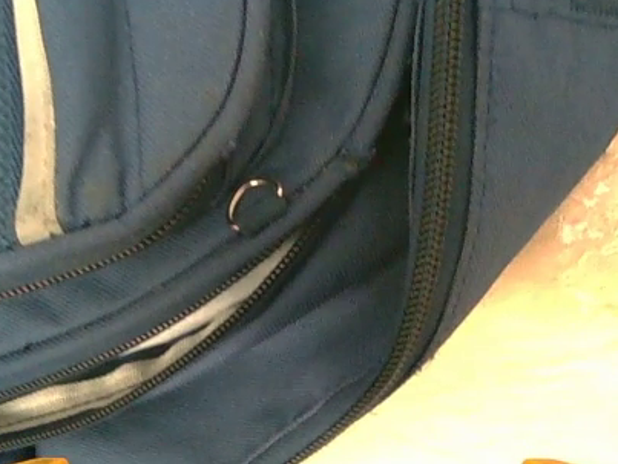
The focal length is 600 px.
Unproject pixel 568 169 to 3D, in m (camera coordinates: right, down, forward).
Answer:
(0.058, -0.014, 0.137)

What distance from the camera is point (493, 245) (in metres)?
0.13

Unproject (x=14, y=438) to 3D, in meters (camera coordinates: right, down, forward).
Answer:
(-0.075, 0.052, 0.146)

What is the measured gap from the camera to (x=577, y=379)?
0.507ft

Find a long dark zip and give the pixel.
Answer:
[431,213]

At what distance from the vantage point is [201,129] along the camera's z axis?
0.344 feet

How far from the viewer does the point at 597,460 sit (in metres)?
0.15

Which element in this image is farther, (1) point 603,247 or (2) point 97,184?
(1) point 603,247

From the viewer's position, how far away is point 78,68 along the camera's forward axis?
4.21 inches

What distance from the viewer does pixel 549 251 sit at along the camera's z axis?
0.16 metres

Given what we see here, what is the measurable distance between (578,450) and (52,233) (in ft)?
0.45

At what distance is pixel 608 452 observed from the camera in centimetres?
14.9

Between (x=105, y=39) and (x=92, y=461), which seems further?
(x=92, y=461)

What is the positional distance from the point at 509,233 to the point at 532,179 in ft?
0.04

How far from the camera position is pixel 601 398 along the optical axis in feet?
0.50

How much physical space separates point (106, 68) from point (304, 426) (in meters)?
0.10

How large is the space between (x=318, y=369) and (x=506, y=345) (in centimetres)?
5.3
